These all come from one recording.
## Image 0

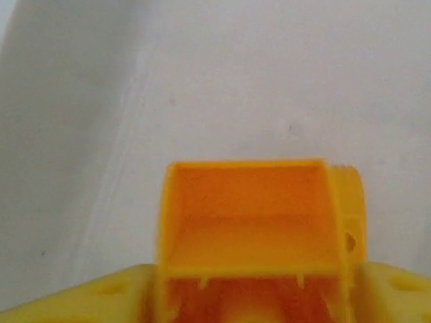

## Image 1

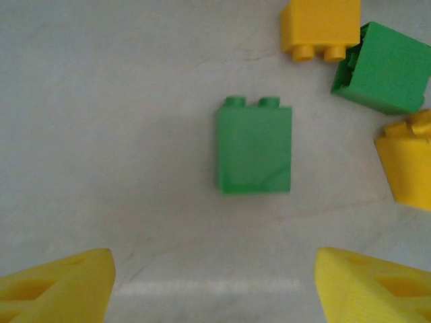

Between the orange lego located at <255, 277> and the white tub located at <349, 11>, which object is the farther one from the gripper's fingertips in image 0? the white tub
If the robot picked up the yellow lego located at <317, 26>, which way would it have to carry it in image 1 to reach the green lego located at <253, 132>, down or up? down
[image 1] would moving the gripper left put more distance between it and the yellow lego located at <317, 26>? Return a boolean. true
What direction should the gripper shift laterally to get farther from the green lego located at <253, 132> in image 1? left
